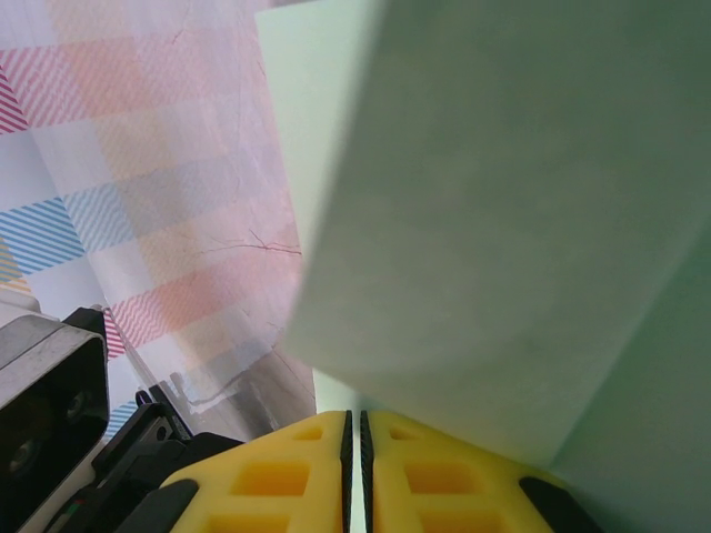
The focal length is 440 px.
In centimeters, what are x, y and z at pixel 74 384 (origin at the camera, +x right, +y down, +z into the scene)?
(-7.9, 3.3, 12.3)

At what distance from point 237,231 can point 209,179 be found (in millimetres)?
17

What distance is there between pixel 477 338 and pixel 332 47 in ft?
0.149

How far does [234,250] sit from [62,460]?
0.081m

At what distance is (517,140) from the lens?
0.045 m

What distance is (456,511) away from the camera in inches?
2.20

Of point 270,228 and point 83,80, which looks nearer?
point 270,228

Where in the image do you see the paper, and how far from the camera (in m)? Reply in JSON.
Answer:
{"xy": [500, 222], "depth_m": 0.051}

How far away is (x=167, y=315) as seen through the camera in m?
0.262

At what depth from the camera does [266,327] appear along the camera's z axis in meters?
0.133

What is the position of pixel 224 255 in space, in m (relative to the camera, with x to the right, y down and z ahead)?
(-0.039, -0.004, 0.137)

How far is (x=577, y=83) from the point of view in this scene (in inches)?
1.51

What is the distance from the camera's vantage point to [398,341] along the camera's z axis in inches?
2.94

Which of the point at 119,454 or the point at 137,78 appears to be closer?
the point at 137,78

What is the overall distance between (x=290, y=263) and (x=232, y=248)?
0.034m

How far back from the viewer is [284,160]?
83 millimetres

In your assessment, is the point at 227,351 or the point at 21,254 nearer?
the point at 227,351

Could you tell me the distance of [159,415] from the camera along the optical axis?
18.5 cm
